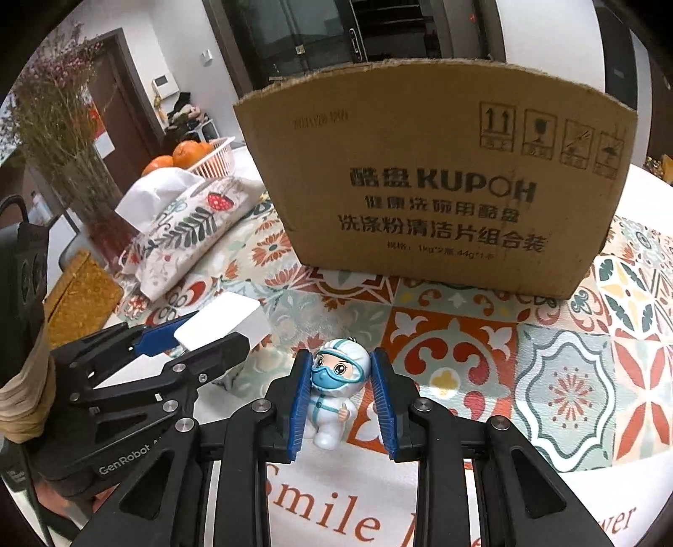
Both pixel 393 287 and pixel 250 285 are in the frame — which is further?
pixel 250 285

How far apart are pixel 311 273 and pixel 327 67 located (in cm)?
151.7

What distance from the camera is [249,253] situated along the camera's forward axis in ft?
0.884

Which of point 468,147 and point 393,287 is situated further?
point 393,287

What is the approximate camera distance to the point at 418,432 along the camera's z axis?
6.8 centimetres

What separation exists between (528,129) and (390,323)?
14.5 centimetres

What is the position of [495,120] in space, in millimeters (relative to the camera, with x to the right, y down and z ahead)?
(68, -74, 80)

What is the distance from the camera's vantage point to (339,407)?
11.0cm

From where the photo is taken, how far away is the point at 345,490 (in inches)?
4.38

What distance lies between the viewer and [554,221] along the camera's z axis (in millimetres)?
102

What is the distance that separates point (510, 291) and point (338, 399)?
5.57 inches

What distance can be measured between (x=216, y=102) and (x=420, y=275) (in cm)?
192.3

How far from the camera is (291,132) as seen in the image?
0.406 ft

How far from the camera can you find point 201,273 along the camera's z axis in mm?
272

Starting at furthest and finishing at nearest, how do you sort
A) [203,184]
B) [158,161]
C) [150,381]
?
[158,161], [203,184], [150,381]

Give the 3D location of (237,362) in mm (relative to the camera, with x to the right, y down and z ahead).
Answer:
(-58, 41, 134)

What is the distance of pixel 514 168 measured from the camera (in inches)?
3.68
